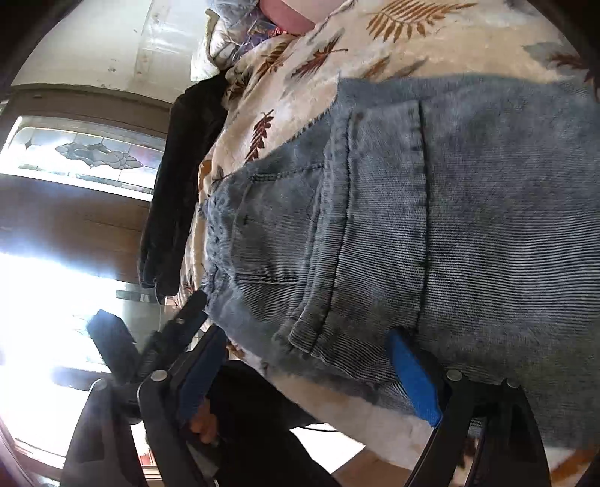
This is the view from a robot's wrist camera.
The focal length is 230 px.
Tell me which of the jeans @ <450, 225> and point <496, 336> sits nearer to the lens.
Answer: Point <496, 336> is closer to the camera.
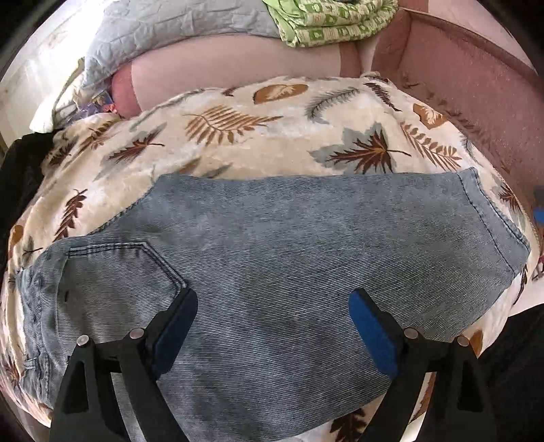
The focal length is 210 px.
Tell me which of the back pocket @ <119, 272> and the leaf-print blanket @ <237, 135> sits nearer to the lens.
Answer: The back pocket is closer to the camera.
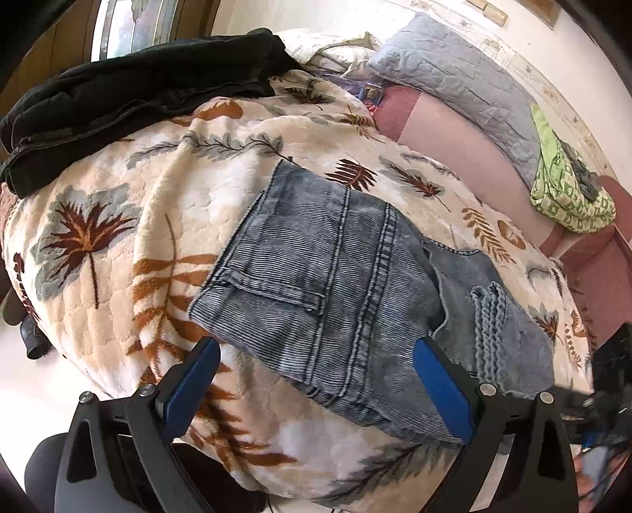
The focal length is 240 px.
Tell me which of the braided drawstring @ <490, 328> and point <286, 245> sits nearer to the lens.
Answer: Point <286, 245> is closer to the camera.
